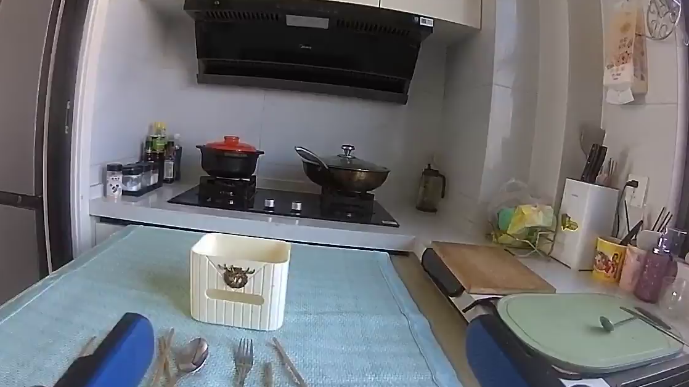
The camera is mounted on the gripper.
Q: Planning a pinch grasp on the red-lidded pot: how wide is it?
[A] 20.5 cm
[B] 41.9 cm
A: [A]
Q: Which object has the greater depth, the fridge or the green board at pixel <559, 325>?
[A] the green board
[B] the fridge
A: [B]
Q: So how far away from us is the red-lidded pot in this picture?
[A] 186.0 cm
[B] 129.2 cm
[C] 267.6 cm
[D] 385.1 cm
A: [B]
